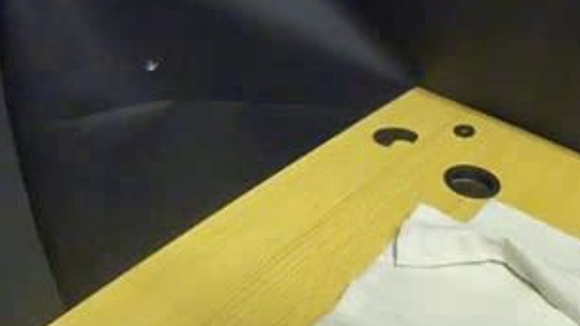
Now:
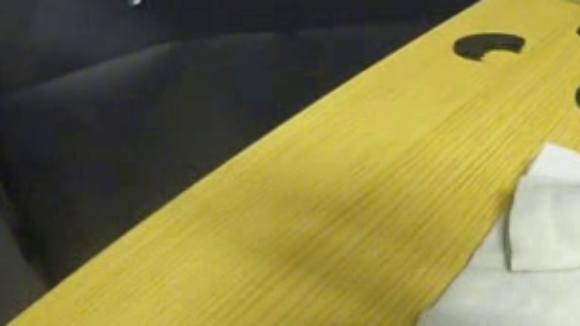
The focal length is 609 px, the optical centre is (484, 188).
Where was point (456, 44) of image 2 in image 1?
[374, 134]
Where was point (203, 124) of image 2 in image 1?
[187, 162]
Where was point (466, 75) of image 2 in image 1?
[377, 156]
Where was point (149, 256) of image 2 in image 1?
[207, 245]
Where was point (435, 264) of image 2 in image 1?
[358, 259]
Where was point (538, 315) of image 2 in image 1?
[406, 286]
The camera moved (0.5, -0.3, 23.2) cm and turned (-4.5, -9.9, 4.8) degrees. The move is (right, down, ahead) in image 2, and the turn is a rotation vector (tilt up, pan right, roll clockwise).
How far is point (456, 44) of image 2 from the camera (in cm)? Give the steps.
Match in image 1: (374, 134)
Lens distortion: too large to triangulate
Depth by eye ≈ 36.3 cm
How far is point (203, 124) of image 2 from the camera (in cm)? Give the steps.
Match in image 1: (187, 162)
Lens distortion: too large to triangulate
Depth by eye ≈ 50.4 cm
